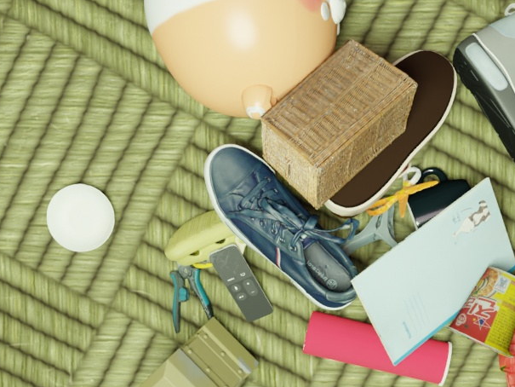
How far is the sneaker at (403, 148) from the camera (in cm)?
117.1
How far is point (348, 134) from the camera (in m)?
0.98
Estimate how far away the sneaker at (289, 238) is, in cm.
109.1
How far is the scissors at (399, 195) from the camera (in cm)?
116.6
